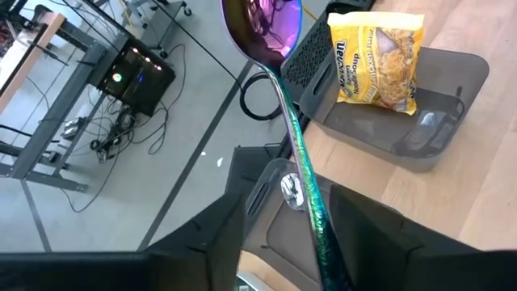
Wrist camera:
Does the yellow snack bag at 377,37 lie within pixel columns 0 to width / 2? no
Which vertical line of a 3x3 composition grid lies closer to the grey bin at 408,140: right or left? right
